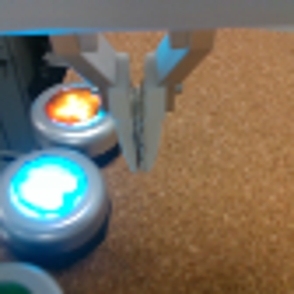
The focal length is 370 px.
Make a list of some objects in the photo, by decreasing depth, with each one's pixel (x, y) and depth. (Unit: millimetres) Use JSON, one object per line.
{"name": "round silver push light", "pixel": [68, 113], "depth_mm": 266}
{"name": "round silver push light", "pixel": [54, 201], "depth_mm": 212}

